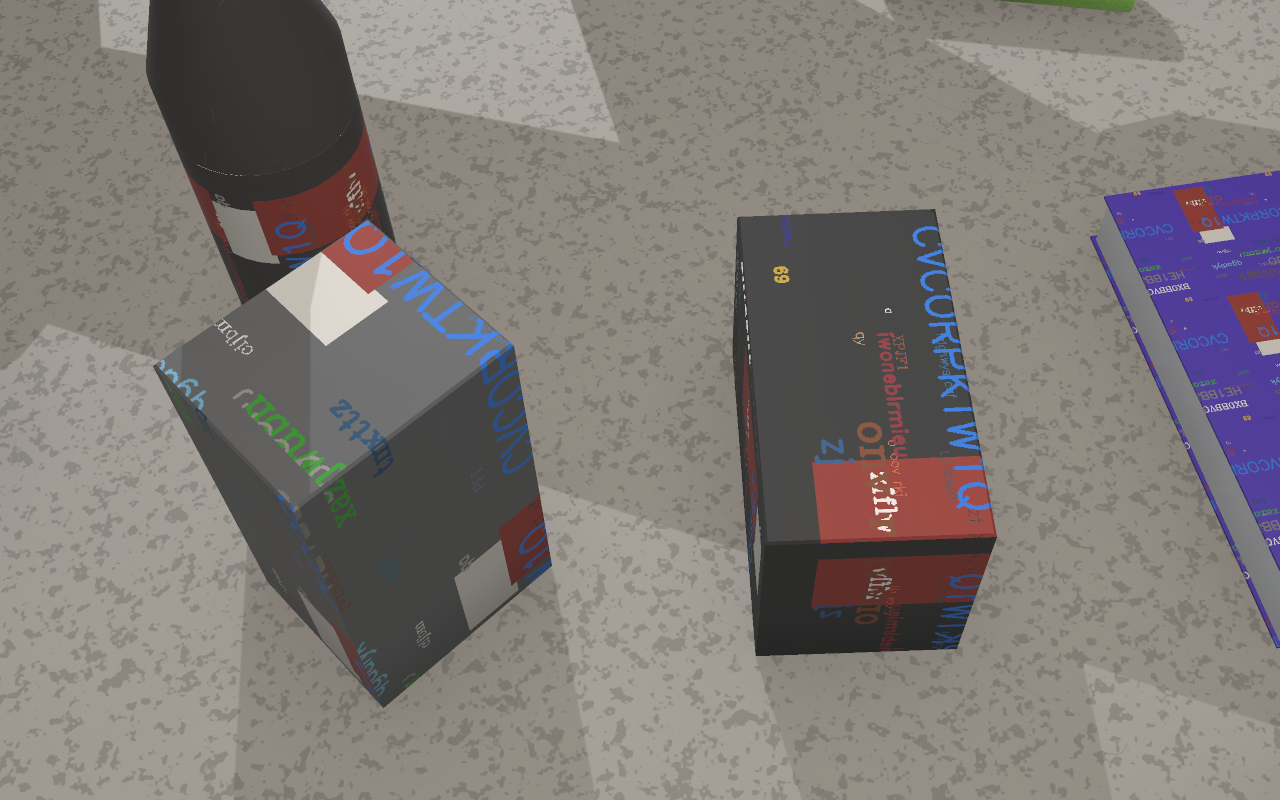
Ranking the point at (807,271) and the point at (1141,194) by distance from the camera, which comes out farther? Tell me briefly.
My answer is the point at (1141,194).
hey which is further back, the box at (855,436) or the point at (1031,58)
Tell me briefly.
It's the point at (1031,58).
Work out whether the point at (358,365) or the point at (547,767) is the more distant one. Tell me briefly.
That's the point at (547,767).
